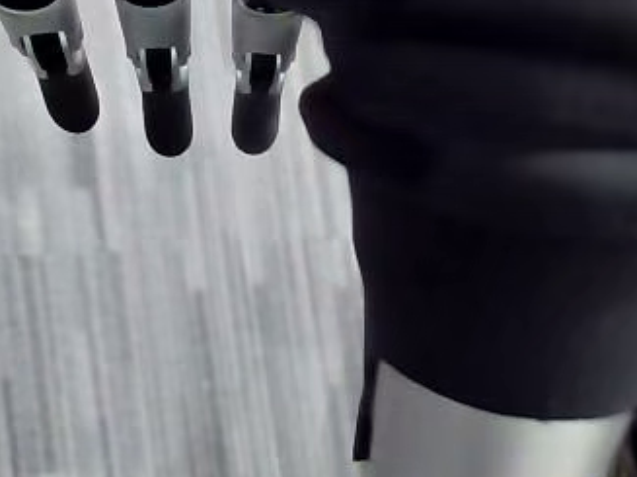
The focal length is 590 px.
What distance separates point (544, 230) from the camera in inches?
2.60

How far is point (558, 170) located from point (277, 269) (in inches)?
32.57

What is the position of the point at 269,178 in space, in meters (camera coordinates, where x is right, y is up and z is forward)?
(-0.076, 0.093, 0.884)

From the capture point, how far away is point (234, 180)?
840 mm

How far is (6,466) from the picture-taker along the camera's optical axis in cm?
60.4

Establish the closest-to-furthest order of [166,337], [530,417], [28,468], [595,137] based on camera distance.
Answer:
1. [595,137]
2. [530,417]
3. [28,468]
4. [166,337]

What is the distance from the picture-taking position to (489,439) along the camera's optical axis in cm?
8.6

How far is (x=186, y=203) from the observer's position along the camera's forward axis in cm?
78.3

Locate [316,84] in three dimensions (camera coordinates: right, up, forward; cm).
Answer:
(0.0, 2.1, 7.8)

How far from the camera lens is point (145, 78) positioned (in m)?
0.163

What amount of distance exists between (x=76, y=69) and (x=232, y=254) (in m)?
0.686

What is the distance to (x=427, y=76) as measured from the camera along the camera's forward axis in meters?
0.061

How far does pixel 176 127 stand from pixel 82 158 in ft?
1.844

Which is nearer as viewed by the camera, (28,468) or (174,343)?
(28,468)

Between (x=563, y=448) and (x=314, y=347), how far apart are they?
33.31 inches

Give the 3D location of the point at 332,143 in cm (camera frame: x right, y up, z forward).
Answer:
(0.2, 1.2, 7.4)

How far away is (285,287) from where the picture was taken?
0.889m

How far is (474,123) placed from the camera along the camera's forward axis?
6.2 cm

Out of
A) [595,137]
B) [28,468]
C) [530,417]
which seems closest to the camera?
[595,137]

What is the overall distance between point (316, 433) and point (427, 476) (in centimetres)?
85.4

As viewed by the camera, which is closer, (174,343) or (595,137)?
(595,137)
